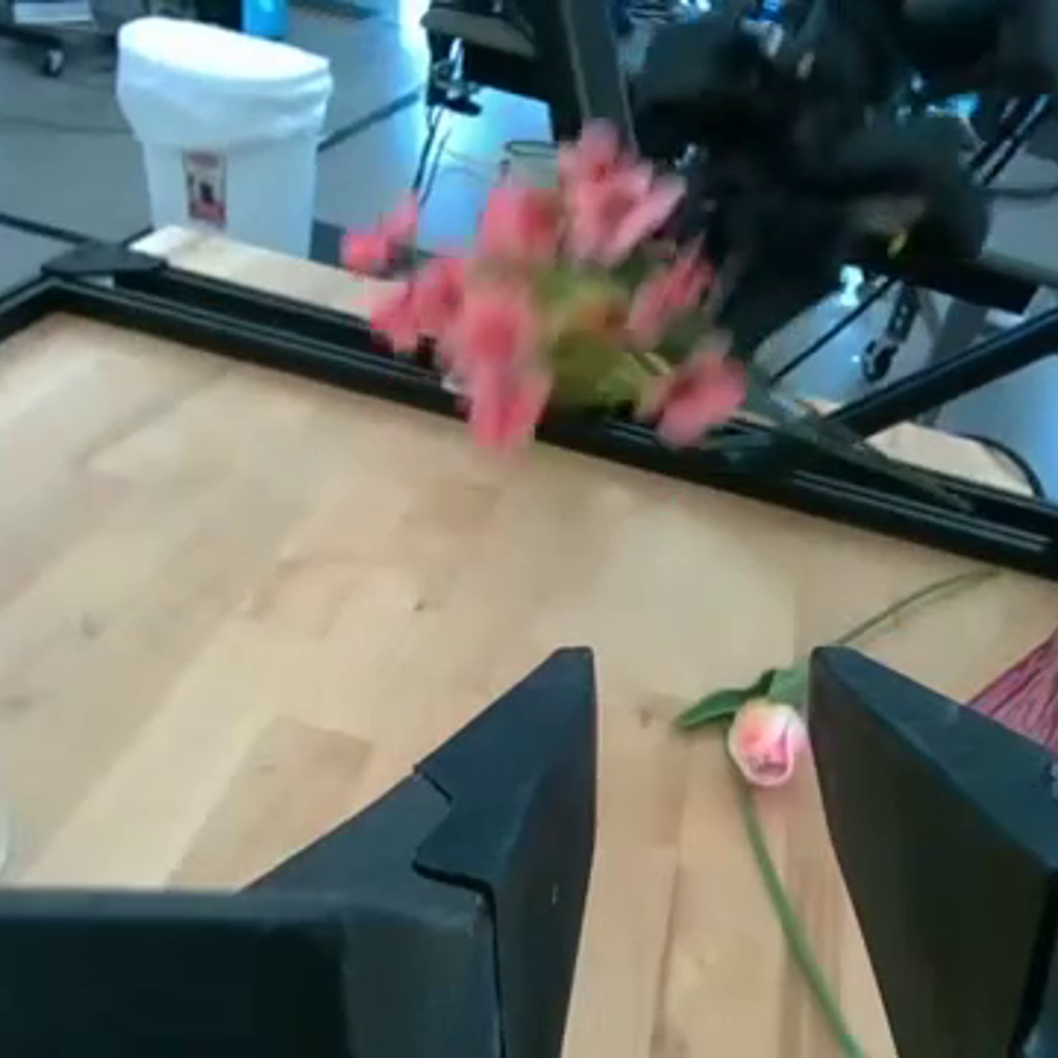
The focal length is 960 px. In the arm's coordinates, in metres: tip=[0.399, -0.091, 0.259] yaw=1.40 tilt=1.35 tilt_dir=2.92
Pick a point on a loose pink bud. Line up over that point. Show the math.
Loose pink bud: pixel (765, 745)
Where the gripper would land: below the image
Gap right in the image ≈ 0.119 m
Gap up in the image ≈ 0.251 m
Image right, in the arm's axes = (cos(yaw), sin(yaw)) = (cos(1.40), sin(1.40)) = (0.170, 0.985)
Image up, in the arm's axes = (-sin(yaw), cos(yaw)) = (-0.985, 0.170)
Move = gap right * image right + gap up * image up = 0.119 * (0.170, 0.985) + 0.251 * (-0.985, 0.170) = (-0.227, 0.160) m
New position = tip + move = (0.399, -0.091) + (-0.227, 0.160) = (0.172, 0.069) m
Length of the move = sqrt((-0.227)^2 + 0.160^2) = 0.278 m
Lined up before moving (within 0.02 m)? 0.278 >= 0.02, so no
